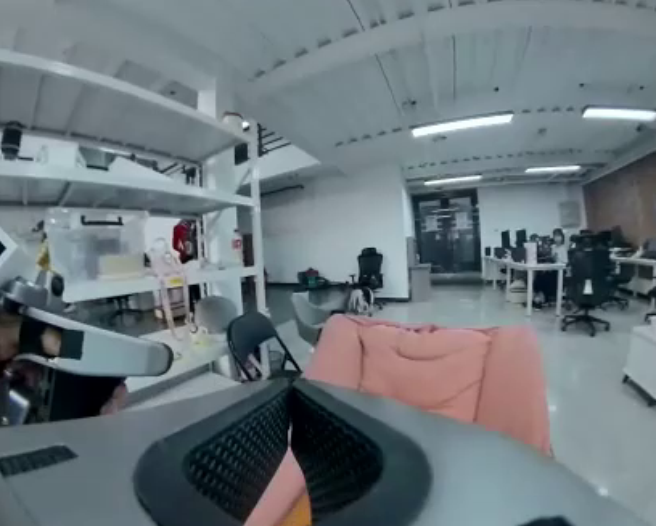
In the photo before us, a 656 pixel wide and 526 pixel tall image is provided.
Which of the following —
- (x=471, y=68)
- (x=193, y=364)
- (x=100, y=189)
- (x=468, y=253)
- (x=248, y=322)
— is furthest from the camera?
(x=468, y=253)

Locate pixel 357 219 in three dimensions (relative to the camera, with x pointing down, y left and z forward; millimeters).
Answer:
(-882, -617, 4922)

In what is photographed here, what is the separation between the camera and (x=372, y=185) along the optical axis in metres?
4.82

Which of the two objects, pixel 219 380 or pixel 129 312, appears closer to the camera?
pixel 219 380

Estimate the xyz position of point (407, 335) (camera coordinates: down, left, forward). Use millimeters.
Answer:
(217, -243, 713)

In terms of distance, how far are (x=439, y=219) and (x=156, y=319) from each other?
6.09m

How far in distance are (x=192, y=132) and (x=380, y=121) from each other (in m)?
2.85

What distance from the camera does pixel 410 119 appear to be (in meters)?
3.15

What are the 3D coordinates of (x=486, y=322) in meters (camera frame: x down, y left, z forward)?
(0.839, -2.263, 3.163)

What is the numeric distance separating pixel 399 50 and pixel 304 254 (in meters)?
4.10

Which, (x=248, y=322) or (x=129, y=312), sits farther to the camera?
(x=129, y=312)

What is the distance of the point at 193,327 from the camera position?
1.19 meters

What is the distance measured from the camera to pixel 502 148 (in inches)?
157.77

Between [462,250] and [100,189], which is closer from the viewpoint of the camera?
[100,189]

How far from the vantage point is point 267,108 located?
2376mm

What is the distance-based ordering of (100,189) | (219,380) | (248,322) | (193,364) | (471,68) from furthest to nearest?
1. (471,68)
2. (219,380)
3. (248,322)
4. (193,364)
5. (100,189)

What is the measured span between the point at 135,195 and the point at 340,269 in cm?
437.1

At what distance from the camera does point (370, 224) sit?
485.8 centimetres

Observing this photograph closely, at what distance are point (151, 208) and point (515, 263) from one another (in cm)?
490.5

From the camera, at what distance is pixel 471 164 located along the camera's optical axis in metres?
4.75

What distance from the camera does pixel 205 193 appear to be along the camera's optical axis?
3.539 ft

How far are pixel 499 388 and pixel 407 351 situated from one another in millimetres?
266

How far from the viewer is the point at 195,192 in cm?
102.4
